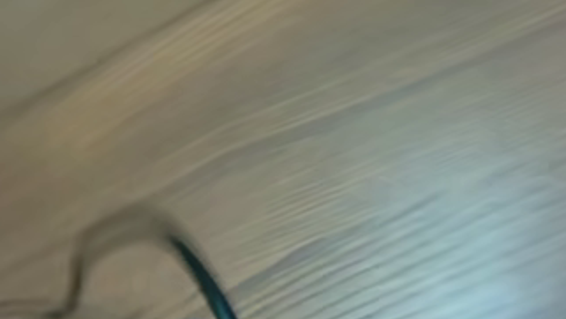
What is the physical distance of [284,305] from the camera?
43.8 cm

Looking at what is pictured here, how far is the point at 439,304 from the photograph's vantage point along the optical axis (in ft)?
1.310

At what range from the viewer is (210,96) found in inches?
20.29

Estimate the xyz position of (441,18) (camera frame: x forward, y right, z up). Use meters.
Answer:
(0.457, 0.125, 0.112)

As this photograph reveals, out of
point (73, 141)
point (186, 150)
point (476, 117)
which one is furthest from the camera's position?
point (73, 141)

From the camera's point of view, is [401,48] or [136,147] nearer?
[401,48]

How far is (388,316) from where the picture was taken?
0.409 meters

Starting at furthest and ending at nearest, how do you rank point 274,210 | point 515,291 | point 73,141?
point 73,141 > point 274,210 > point 515,291

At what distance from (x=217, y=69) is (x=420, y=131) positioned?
0.635 feet

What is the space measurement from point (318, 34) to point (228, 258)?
0.204 metres

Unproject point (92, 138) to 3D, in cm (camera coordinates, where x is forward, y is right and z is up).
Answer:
(55.1, -18.6, 2.1)

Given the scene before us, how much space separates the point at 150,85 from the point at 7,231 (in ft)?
0.674

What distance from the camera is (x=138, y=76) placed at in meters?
0.552

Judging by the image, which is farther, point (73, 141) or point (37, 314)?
point (73, 141)

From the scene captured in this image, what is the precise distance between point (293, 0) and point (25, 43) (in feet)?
0.828

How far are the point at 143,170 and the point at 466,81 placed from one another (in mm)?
287

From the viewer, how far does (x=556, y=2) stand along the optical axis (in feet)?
1.406

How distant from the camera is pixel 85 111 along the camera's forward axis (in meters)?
0.564

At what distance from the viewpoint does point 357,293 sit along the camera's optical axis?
0.422 m

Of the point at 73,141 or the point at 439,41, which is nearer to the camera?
the point at 439,41

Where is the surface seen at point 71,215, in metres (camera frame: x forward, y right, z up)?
(0.534, -0.201, -0.053)

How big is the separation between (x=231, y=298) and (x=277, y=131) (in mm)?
142

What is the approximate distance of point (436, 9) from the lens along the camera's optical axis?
461 mm
